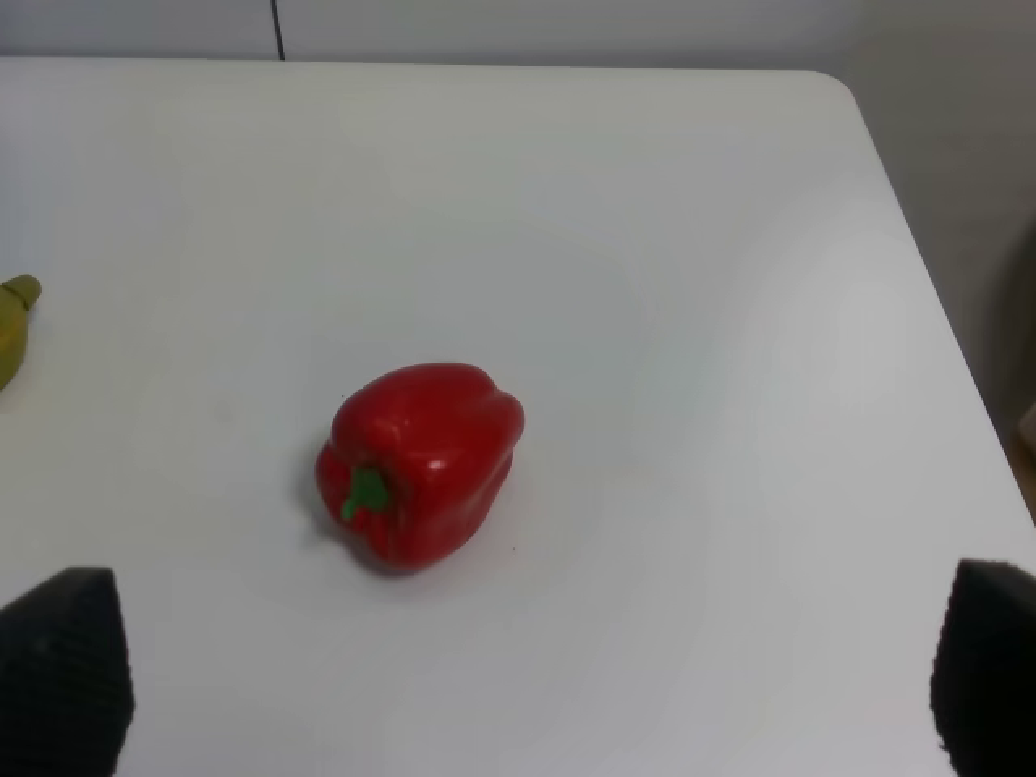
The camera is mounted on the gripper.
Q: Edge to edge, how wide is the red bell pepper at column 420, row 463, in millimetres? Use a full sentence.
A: The breadth of the red bell pepper at column 420, row 463 is about 77 millimetres.
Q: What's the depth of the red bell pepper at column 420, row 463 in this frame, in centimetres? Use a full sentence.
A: The red bell pepper at column 420, row 463 is at a depth of 37.1 centimetres.
